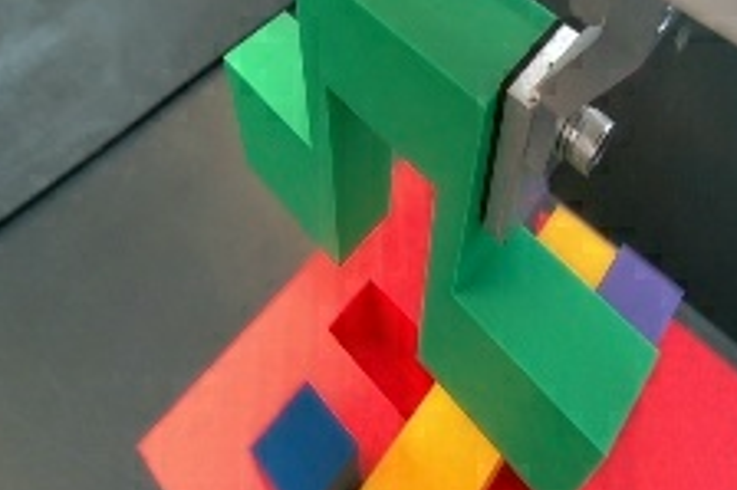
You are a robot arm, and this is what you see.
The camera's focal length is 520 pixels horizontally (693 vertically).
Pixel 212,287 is 0 centimetres above the table.
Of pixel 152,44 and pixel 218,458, pixel 218,458 is higher.
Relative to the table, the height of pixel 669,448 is 5 centimetres.
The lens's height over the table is 30 centimetres.
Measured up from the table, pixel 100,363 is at 0 centimetres.
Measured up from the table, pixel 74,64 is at 4 centimetres.
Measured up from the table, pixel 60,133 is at 2 centimetres.
